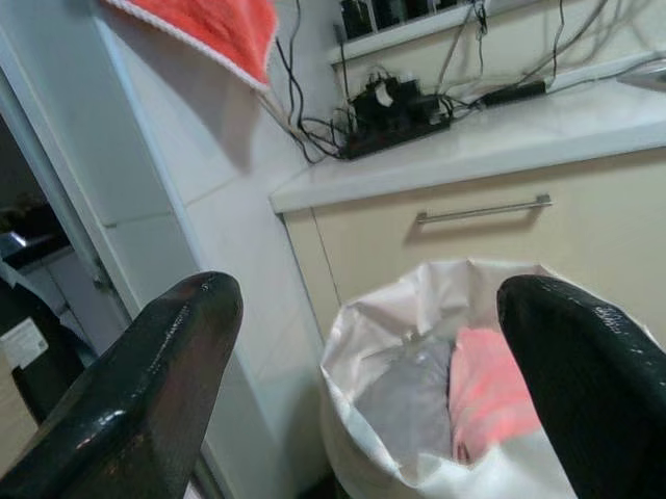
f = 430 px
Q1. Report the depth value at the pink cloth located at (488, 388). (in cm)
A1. ~54.3 centimeters

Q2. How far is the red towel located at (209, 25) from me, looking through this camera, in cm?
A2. ~47.4 centimeters

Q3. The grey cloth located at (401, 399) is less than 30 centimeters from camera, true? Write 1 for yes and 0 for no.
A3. 0

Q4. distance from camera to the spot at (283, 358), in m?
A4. ~0.718 meters

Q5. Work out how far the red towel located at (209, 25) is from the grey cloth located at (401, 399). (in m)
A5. ~0.515 meters

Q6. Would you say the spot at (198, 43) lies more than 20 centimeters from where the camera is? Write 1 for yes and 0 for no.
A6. 1

